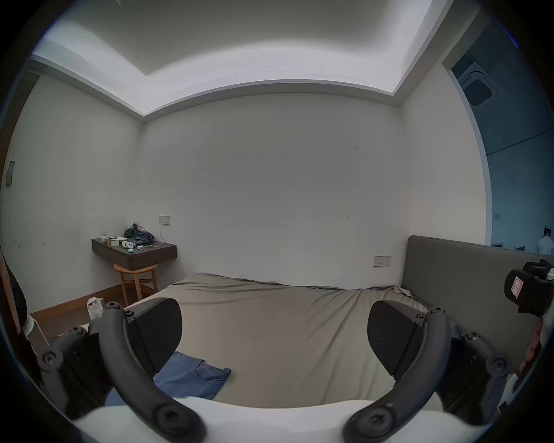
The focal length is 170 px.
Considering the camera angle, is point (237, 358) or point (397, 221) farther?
point (397, 221)

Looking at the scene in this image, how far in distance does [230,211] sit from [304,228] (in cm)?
66.2

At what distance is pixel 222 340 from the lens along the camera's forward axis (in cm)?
62.2

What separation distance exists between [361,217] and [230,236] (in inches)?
45.55

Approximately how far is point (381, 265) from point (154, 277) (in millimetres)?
2154

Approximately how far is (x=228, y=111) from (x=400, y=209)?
193.3 cm

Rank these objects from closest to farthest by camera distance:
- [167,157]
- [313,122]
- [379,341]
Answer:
[379,341], [313,122], [167,157]

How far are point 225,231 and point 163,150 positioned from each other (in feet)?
4.191

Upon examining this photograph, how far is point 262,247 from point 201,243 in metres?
0.607

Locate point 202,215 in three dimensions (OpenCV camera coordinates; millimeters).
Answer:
(-704, -57, 1485)

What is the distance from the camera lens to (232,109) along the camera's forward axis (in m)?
1.433

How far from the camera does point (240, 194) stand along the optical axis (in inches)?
56.41

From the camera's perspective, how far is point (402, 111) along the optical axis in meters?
1.166

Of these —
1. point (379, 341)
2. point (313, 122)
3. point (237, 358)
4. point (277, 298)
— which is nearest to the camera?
point (379, 341)

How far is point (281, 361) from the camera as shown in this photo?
0.531m

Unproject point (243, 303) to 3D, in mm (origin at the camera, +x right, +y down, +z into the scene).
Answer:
(-224, 547, 1013)

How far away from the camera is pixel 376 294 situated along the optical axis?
3.765 ft

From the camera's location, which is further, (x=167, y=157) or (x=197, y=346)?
(x=167, y=157)

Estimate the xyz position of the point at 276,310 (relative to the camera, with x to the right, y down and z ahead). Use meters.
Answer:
(-0.004, 0.563, 0.960)

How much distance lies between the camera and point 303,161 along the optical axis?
4.458ft

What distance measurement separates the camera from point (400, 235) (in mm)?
1253

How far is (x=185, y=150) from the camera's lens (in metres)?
1.507

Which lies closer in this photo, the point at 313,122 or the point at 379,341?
the point at 379,341
